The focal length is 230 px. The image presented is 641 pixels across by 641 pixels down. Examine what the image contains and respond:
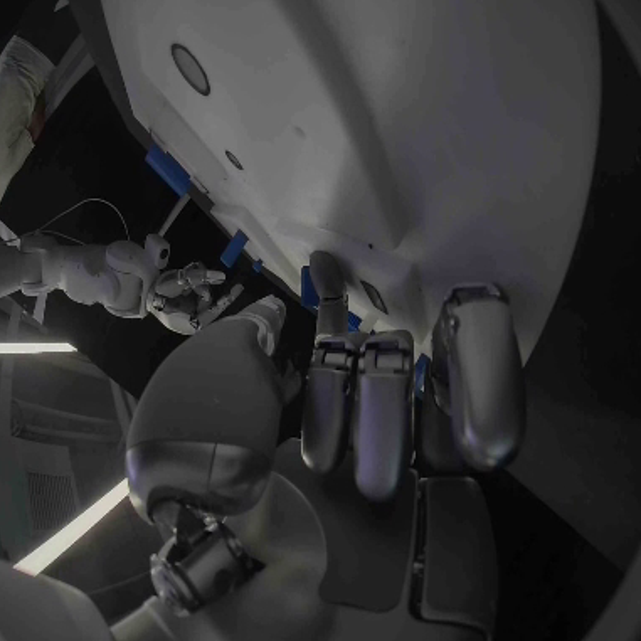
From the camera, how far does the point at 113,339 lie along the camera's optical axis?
0.935 meters

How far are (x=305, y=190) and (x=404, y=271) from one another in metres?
0.048

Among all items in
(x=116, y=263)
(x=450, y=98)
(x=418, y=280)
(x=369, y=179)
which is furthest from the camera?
(x=116, y=263)

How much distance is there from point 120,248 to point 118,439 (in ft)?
8.577

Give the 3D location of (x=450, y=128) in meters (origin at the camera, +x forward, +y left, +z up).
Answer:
(0.039, -0.029, 0.033)

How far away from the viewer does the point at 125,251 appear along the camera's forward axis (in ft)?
1.010

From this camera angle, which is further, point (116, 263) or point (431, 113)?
point (116, 263)

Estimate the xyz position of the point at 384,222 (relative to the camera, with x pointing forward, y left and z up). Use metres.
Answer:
(0.064, -0.019, 0.023)

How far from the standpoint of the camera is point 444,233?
65 millimetres

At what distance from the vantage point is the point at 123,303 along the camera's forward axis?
0.324 metres

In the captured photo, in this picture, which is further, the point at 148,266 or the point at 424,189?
the point at 148,266

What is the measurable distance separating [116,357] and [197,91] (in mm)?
1425

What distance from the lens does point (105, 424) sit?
5.456ft

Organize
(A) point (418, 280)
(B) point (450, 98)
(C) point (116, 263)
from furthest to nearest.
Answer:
(C) point (116, 263), (A) point (418, 280), (B) point (450, 98)

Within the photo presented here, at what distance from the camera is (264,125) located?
0.062 meters

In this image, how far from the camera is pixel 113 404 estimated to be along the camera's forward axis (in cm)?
183.3

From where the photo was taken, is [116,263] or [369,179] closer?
[369,179]

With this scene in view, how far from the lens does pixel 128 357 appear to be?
3.215 ft

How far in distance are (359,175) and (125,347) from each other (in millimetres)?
1411

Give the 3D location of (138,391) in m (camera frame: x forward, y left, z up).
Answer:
(1.034, 1.030, -0.339)

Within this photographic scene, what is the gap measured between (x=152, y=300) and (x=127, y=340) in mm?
956

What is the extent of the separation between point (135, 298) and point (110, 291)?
0.051 meters

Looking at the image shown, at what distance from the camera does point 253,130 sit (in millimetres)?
69
